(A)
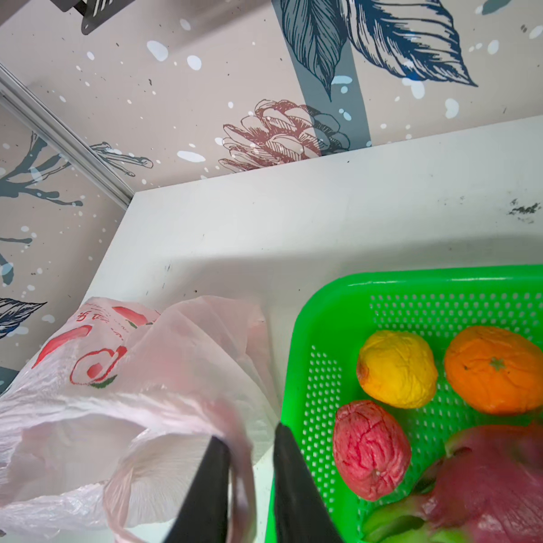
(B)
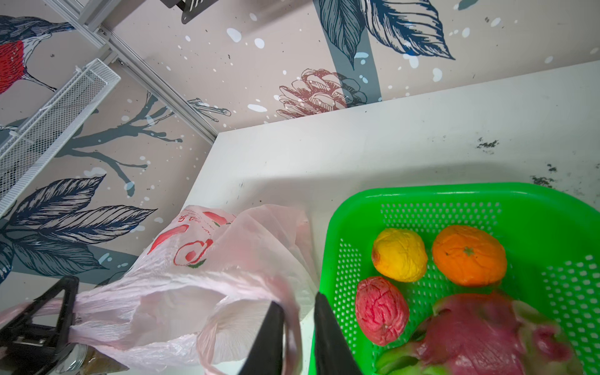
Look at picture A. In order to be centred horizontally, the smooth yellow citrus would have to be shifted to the left.
